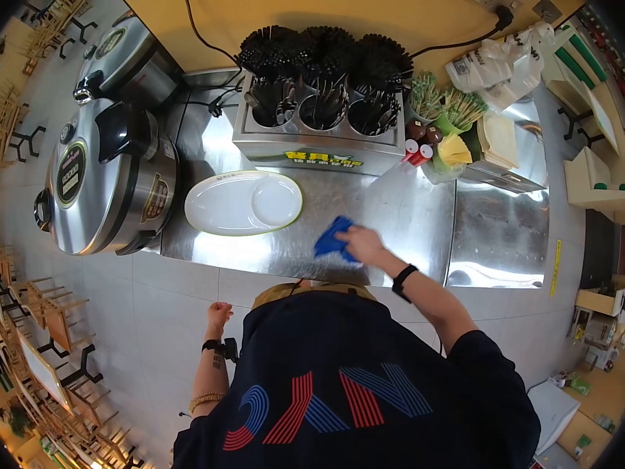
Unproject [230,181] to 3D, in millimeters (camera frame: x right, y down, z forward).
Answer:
(-244, -158, 674)

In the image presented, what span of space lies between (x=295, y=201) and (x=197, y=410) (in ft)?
1.88

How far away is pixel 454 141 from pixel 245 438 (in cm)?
88.0

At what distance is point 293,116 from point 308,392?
20.48 inches

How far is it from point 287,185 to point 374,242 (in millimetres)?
284

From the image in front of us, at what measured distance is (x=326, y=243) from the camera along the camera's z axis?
710 mm

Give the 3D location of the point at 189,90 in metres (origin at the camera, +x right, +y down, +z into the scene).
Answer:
(-0.466, -0.554, 0.704)

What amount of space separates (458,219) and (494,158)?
0.845 feet

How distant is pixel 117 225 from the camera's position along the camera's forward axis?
1.456ft

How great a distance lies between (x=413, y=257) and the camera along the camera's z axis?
0.72 metres

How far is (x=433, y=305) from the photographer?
411 mm

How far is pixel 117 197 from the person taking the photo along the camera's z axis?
16.46 inches

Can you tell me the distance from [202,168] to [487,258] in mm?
1119

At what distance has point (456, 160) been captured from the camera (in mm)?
655

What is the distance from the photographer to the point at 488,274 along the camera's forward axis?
1896mm

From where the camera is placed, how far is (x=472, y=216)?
729mm

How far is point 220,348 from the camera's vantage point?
0.56 m

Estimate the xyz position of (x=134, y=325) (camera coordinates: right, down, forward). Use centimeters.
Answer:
(-149.5, 76.6, 149.3)
